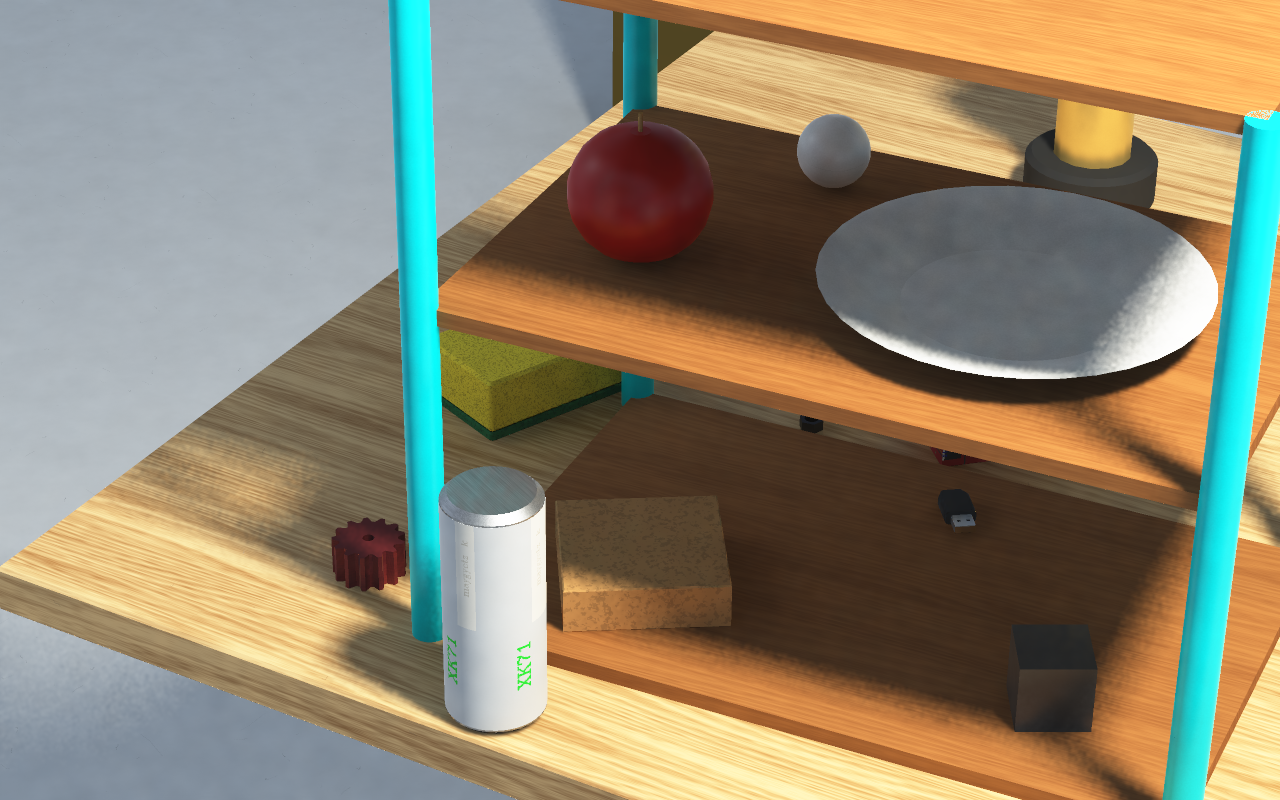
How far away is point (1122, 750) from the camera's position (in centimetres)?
154.9

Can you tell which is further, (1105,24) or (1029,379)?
(1029,379)

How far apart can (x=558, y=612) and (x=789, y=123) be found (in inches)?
25.13

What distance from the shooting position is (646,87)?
1736 mm

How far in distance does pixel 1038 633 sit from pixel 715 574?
0.585ft

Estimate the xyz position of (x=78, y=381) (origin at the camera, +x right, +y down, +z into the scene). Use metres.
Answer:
(-0.661, -0.022, 3.607)

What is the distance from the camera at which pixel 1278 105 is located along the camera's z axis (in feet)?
4.303

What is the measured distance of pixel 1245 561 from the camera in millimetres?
1696

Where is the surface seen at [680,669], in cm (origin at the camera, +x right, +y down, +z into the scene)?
(2.1, 14.1, 160.6)

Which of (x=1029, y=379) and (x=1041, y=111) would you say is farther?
(x=1041, y=111)

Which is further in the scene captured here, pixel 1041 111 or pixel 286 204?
pixel 286 204

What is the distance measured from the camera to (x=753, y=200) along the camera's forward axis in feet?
5.404

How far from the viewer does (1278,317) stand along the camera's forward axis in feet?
5.059

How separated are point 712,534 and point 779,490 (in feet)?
0.325

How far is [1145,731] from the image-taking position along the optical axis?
5.127 feet

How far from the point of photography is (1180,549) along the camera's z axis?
170.6 centimetres

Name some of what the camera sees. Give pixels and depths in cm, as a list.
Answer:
- block [1051, 678]: 154.5 cm
- ball [833, 151]: 163.4 cm

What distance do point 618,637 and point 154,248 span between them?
2.361 metres
